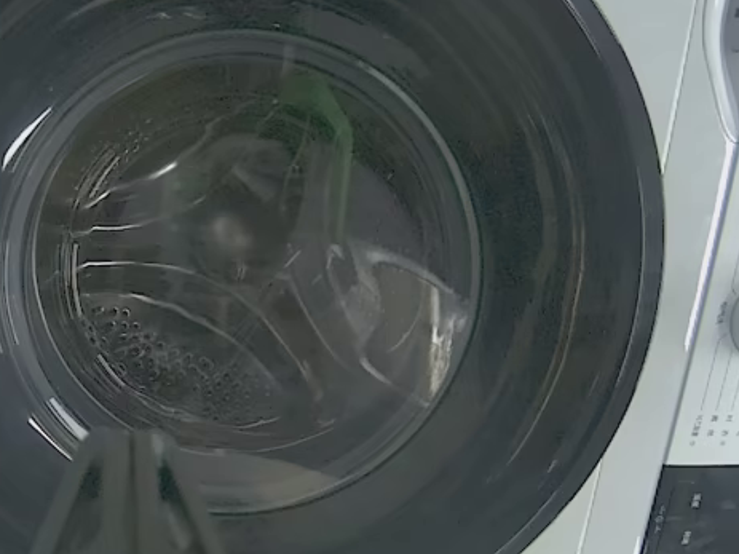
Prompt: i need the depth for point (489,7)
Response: Somewhere near 18.3 in.

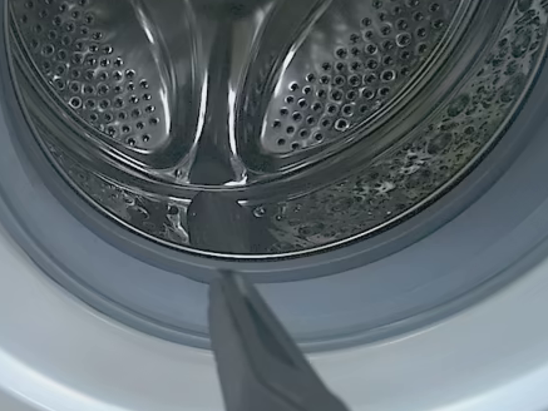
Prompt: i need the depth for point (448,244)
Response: Somewhere near 15.1 in.

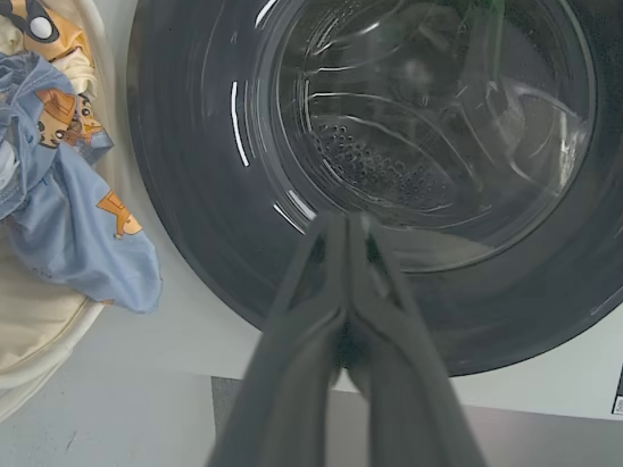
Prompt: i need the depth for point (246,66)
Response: Somewhere near 19.5 in.

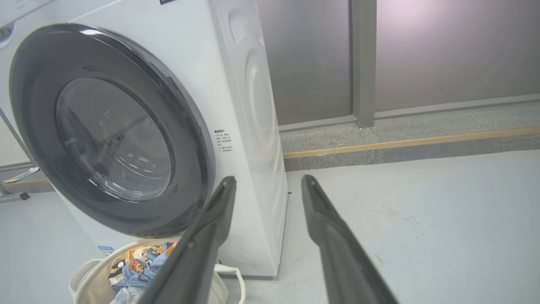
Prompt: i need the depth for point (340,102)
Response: Somewhere near 52.1 in.

